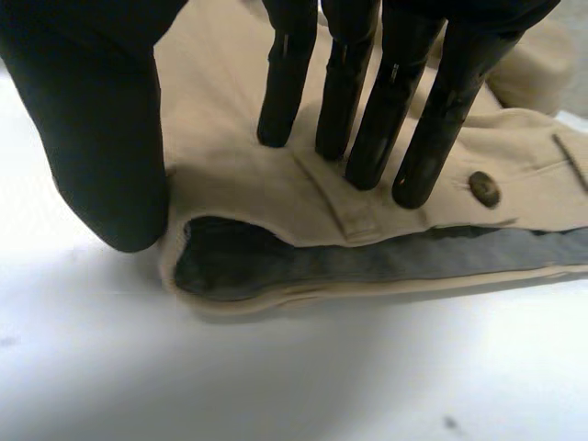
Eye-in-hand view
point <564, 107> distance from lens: 0.665 m
